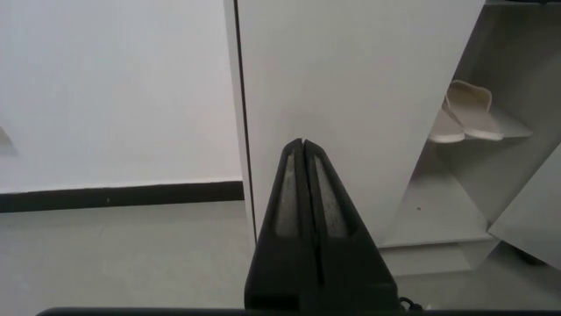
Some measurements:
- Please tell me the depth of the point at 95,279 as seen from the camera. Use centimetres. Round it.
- Roughly 72cm from the viewpoint.
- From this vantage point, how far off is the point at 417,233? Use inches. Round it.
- Looks like 26in.
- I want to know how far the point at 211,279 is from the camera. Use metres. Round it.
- 0.72m, roughly.
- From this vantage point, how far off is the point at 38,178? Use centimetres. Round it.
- Roughly 80cm from the viewpoint.
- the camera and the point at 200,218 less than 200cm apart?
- yes
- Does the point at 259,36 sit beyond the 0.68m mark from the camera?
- no
